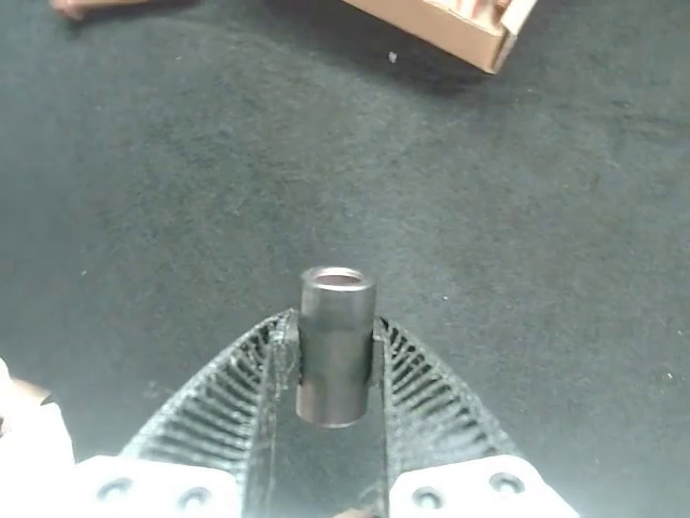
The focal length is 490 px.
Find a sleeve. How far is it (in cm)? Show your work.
Position in the image: (336, 357)
Opposite edges: (300, 345), (372, 348)
Size in pixels = √((372 - 300)² + (348 - 345)²) = 72 px
Real size ≈ 1.8 cm
Distance from the camera = focal length · real size / size in pixels = 490 · 1.8 / 72 = 12.2 cm
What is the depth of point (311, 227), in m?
0.252
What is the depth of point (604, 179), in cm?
23.5
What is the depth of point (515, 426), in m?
0.229
